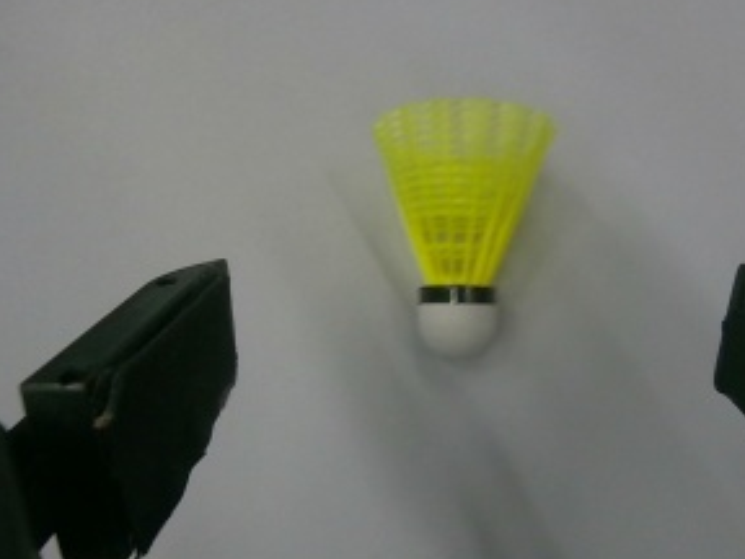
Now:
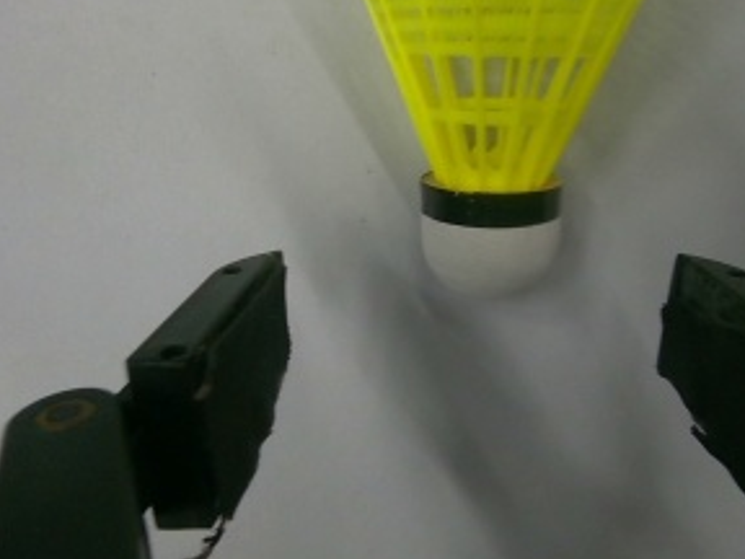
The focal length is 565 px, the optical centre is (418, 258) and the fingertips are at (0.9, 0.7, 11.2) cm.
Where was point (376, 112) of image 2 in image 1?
[391, 262]
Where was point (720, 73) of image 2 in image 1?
[581, 246]
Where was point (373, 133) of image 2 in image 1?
[389, 273]
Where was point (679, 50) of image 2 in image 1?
[557, 235]
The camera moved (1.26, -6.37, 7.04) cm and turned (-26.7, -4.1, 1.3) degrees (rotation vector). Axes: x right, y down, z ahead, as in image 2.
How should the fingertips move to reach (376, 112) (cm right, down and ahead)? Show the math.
In image 1: (391, 262)
Lens distortion: small
Without the rotation = (391, 262) rotated by (26.7, 4.1, -1.3) degrees = (428, -21)
Shift in y = -21 − 112 = -133 px
Pixels from centre = -21 − 258 = -279 px
Depth = (focal length × move down − pixels from centre × move ahead) / shift = (565 × (-6.37) − (-279) × 7.04) / (-133) = (-3599.05 − (-1964.16)) / (-133) = -1634.89 / (-133) = 12.3 cm
Right of the camera = (x − centre x) × depth / focal length = (376 − 418) × 12.3 / 565 = -0.9 cm
Down from the camera = (y − centre y) × depth / focal length = (112 − 258) × 12.3 / 565 = -3.2 cm
Offset = (right, down, depth) − fingertips = (-0.9, -3.2, 12.3) − (0.9, 0.7, 11.2) = (-1.8, -3.9, 1.1) cm
Between the fingers? no
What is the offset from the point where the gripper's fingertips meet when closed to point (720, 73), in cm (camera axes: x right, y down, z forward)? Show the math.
In image 1: (581, 246)
Lens distortion: small
Without the rotation = (581, 246) rotated by (26.7, 4.1, -1.3) degrees = (648, -51)
Shift in y = -51 − 73 = -124 px
Pixels from centre = -51 − 258 = -309 px
Depth = (focal length × move down − pixels from centre × move ahead) / shift = (565 × (-6.37) − (-309) × 7.04) / (-124) = (-3599.05 − (-2175.36)) / (-124) = -1423.69 / (-124) = 11.5 cm
Right of the camera = (x − centre x) × depth / focal length = (720 − 418) × 11.5 / 565 = 6.1 cm
Down from the camera = (y − centre y) × depth / focal length = (73 − 258) × 11.5 / 565 = -3.8 cm
Offset = (right, down, depth) − fingertips = (6.1, -3.8, 11.5) − (0.9, 0.7, 11.2) = (5.2, -4.5, 0.3) cm
Between the fingers? no
